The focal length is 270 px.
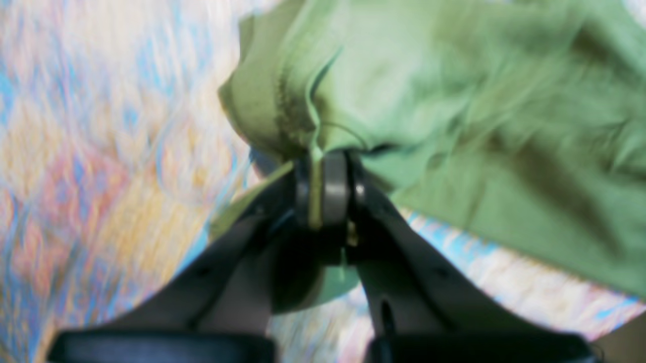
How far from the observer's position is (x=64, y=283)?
0.28m

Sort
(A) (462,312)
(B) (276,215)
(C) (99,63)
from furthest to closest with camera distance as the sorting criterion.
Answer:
(C) (99,63) > (B) (276,215) > (A) (462,312)

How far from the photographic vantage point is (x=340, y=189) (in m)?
0.10

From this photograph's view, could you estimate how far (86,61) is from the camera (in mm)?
310

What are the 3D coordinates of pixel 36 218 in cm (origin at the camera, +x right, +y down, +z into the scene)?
(-30.9, 3.7, 28.6)

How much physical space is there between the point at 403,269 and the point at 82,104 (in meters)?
0.39

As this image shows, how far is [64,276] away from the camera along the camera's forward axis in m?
0.28

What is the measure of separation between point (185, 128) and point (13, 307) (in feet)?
0.84

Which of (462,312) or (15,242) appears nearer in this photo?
(462,312)

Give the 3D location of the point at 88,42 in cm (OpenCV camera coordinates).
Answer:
(-27.8, -16.5, 31.4)

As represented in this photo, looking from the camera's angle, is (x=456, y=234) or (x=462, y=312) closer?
(x=462, y=312)

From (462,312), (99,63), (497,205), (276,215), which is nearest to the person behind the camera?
(462,312)

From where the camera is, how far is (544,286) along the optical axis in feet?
0.88

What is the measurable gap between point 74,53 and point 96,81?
0.154 feet

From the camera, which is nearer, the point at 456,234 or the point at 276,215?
the point at 276,215

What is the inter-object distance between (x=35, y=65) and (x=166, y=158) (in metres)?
0.20

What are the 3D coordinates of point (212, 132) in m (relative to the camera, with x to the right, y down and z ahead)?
(-0.124, -0.055, 0.295)

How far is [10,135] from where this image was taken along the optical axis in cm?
29.9

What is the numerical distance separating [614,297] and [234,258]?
37.6 centimetres

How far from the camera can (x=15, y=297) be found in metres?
0.28

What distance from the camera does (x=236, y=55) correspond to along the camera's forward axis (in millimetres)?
309

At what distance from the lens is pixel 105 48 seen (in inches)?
12.29

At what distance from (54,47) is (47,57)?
0.01 m
